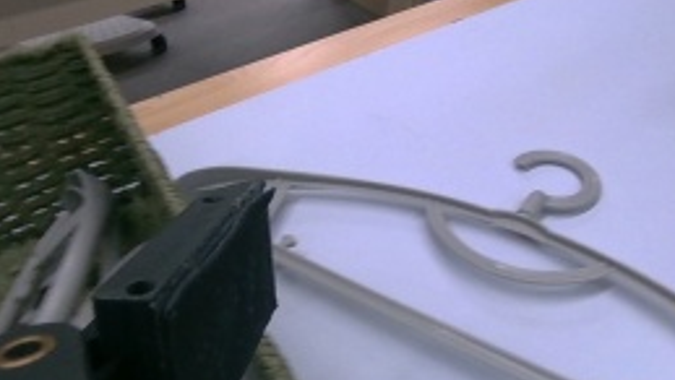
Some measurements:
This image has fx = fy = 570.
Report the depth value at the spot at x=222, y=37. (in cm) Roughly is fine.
About 196 centimetres.
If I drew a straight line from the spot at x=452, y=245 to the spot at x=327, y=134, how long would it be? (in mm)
Straight line: 157 millimetres.
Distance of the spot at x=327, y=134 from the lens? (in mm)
That's 449 millimetres.
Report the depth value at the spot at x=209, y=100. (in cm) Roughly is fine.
The depth is 53 centimetres.
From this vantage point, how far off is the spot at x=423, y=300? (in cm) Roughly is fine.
Roughly 32 centimetres.
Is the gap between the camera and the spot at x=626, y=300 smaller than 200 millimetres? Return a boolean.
false
